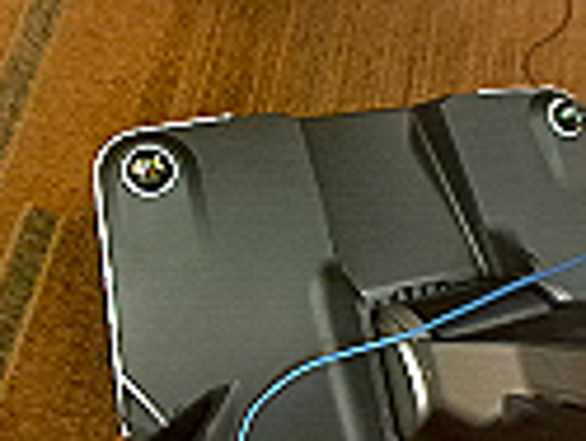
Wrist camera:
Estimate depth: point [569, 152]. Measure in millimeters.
556 millimeters
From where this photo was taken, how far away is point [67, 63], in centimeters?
71.1 centimeters
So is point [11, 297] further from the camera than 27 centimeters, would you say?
yes
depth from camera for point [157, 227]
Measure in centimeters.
42.3 centimeters
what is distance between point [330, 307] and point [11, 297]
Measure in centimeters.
50.0 centimeters
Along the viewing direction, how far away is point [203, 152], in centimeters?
45.5 centimeters
